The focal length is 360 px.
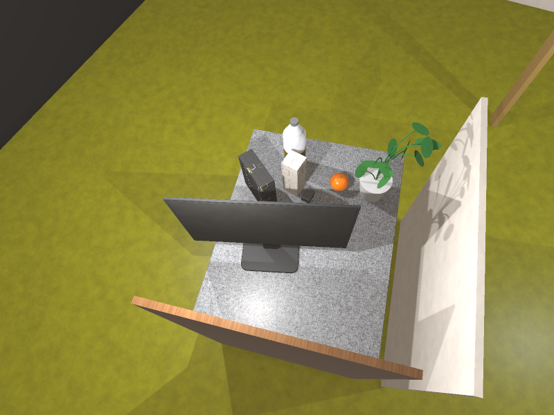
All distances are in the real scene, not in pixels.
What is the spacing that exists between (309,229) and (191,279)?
1163 millimetres

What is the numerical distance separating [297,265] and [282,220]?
1.038 ft

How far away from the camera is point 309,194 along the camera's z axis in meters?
1.492

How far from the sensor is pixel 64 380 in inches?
75.51

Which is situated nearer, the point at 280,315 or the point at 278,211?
the point at 278,211

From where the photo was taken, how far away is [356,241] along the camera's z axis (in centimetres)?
142.4

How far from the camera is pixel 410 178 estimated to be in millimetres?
2311

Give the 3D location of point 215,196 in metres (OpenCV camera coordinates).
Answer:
(-0.396, -0.069, 2.333)

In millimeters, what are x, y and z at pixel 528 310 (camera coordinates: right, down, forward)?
(1337, 546, 1938)

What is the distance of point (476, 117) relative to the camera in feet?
4.023

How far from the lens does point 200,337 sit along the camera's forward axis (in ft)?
6.468

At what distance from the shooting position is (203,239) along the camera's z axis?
53.14 inches

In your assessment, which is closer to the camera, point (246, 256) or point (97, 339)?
point (246, 256)

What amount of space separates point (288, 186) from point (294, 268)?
0.336m

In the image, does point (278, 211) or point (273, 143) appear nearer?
point (278, 211)

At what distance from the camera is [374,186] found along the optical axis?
139.4 centimetres

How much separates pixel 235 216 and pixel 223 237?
0.210 m

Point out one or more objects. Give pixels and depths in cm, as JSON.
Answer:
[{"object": "box", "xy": [293, 172], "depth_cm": 135.8}, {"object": "block", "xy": [308, 195], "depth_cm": 149.1}, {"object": "monitor", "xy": [266, 227], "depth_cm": 119.5}]
